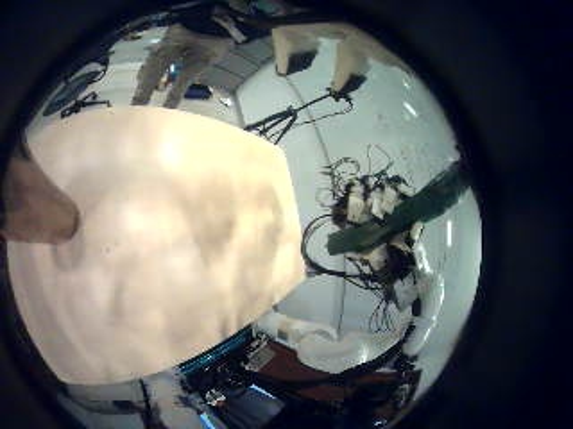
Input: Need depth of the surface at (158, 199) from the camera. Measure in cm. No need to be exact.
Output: 27 cm
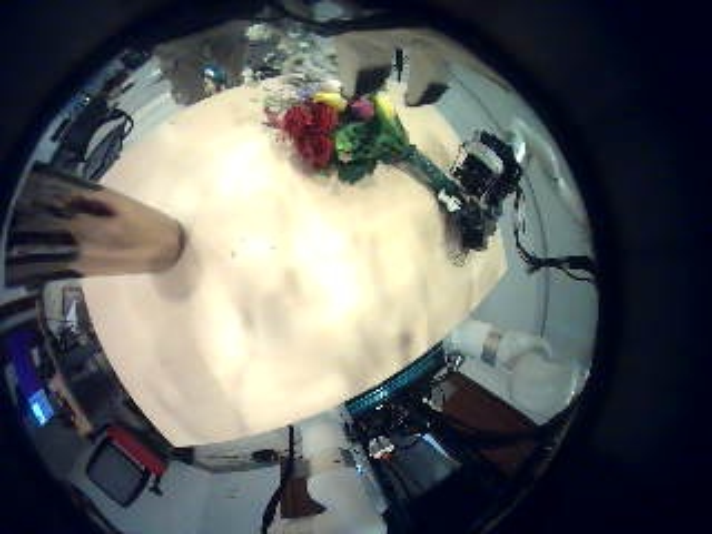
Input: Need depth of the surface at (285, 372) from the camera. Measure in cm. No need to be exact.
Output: 29 cm
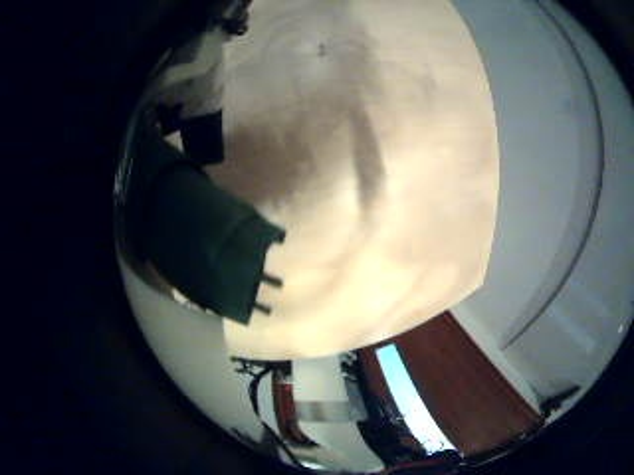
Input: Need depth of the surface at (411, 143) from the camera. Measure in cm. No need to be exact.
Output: 10 cm
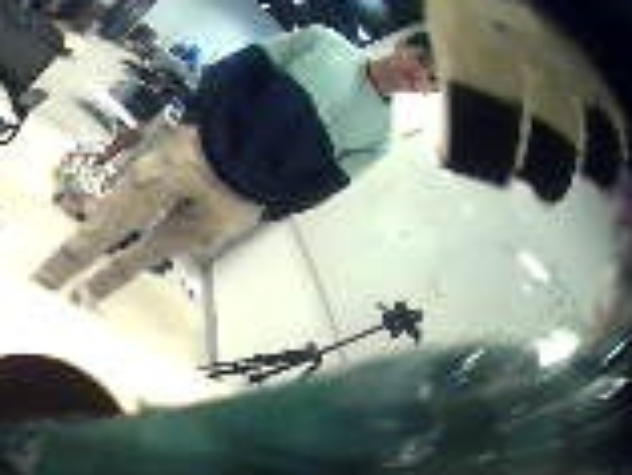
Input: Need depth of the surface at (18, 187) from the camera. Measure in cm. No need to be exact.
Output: 130 cm
